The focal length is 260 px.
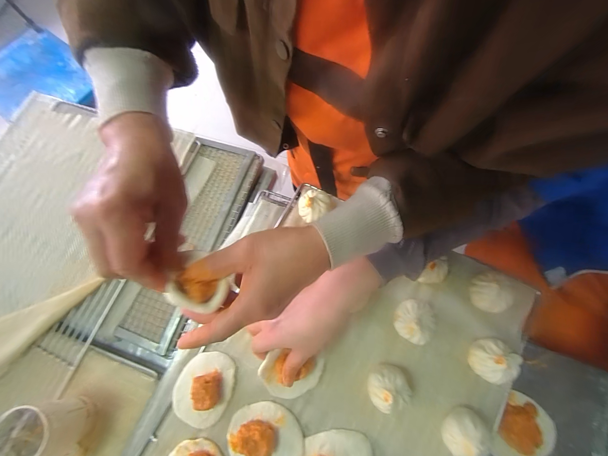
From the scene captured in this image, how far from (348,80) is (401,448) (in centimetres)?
42.7

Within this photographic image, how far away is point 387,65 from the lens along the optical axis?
0.526 ft

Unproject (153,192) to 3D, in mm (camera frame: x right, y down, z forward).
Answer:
(-111, -27, 194)

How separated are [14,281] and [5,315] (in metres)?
0.065

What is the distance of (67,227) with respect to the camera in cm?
50.6

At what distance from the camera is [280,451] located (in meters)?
0.337

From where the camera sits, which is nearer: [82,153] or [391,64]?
[391,64]

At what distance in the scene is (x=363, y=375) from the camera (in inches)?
14.12

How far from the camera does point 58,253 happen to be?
491mm

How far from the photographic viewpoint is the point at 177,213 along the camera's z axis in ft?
0.712

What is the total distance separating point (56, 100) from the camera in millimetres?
621

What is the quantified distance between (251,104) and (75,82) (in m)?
1.815

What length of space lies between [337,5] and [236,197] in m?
0.376

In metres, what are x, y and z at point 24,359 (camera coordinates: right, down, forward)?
(-0.457, 0.215, 0.428)

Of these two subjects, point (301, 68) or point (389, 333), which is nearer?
point (301, 68)

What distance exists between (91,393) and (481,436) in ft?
1.779

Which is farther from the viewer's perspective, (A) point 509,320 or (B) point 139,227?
(A) point 509,320

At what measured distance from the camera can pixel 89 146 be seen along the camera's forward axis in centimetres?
55.9

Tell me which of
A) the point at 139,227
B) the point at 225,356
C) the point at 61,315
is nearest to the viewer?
the point at 139,227

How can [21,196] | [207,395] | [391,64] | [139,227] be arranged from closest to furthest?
[391,64]
[139,227]
[207,395]
[21,196]

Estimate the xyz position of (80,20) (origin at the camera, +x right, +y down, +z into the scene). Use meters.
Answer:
(-0.185, -0.172, 0.216)

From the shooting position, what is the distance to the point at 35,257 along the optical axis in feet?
1.619

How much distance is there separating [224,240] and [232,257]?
285mm
